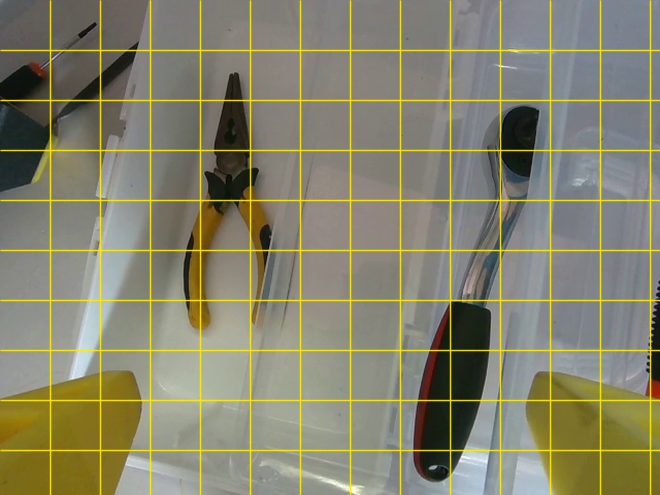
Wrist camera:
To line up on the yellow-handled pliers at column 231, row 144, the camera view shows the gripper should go up.
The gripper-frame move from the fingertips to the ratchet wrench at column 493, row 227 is six centimetres right, one centimetre up and eight centimetres forward.
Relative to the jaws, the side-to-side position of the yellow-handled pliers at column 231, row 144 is six centimetres left.
